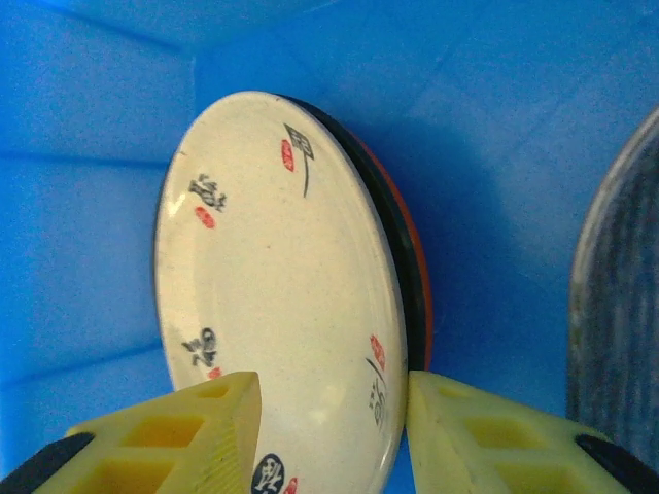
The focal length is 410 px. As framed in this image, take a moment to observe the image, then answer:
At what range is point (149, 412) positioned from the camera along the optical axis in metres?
0.071

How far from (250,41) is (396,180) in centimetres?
9.7

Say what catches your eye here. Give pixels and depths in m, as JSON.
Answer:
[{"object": "black plate", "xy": [407, 257], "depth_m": 0.101}, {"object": "orange plate", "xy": [424, 309], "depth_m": 0.104}, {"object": "dark grey plate", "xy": [618, 298], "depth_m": 0.078}, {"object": "cream plate", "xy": [278, 278], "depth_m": 0.155}]

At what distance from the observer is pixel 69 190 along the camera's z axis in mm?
175

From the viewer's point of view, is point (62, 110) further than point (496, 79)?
Yes

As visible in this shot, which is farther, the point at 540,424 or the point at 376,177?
the point at 376,177

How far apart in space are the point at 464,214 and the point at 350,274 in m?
0.039

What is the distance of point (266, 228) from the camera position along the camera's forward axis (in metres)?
0.157

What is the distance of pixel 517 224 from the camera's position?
0.371 feet

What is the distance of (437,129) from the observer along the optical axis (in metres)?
0.126

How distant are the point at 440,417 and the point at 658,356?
0.047 metres

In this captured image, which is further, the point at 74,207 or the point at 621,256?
the point at 74,207

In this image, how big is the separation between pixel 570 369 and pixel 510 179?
0.174 feet

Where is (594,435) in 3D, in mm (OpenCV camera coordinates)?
(42, 30, 63)

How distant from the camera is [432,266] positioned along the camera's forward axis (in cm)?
13.1

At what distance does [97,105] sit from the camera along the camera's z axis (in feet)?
0.582

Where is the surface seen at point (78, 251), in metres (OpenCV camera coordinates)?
(-0.112, 0.002, 0.181)

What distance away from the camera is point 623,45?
0.094 metres
